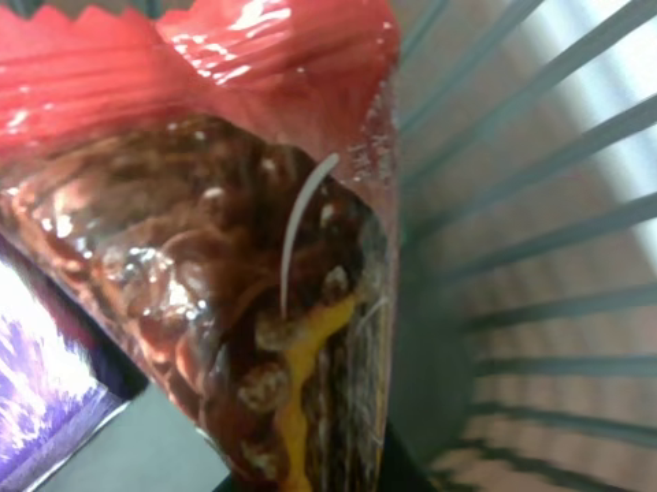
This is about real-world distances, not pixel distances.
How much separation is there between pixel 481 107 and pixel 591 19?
6.5cm

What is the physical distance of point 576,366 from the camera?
0.729ft

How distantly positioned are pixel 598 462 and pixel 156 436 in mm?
214

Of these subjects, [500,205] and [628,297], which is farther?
[500,205]

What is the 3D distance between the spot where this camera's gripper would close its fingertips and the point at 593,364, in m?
0.179

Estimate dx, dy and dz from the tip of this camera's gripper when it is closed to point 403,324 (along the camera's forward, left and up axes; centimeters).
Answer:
(20.4, -5.2, -1.9)

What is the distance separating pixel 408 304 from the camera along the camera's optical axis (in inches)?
11.97

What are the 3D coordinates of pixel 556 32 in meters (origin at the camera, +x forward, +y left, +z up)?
(0.188, -0.097, 0.091)

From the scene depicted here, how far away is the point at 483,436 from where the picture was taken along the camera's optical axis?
25.6 centimetres

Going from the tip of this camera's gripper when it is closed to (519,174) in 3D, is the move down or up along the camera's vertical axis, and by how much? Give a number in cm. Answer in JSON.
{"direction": "up", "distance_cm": 7.1}

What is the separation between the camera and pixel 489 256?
0.267 m

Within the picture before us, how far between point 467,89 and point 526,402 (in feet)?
0.568

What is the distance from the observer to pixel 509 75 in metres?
0.214

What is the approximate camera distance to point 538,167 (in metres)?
0.221

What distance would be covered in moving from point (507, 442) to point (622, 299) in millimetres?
98

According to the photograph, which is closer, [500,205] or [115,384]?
[115,384]

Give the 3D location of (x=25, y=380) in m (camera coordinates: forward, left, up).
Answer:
(0.175, 0.122, -0.054)

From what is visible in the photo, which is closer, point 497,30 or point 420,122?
point 497,30

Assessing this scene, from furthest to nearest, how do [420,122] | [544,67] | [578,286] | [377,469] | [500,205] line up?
[420,122] > [500,205] > [578,286] > [544,67] > [377,469]

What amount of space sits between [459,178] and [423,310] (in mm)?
93

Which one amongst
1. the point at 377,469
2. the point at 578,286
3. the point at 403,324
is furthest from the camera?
the point at 403,324

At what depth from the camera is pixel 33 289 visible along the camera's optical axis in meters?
0.184

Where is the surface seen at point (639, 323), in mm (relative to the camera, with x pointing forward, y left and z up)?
(201, -141, -35)

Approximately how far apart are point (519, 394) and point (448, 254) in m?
0.094

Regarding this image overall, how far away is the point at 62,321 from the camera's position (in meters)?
0.185

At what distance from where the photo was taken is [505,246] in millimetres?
254

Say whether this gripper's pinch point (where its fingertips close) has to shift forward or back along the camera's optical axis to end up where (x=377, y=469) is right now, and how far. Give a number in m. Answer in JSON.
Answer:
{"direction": "back", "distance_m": 0.036}
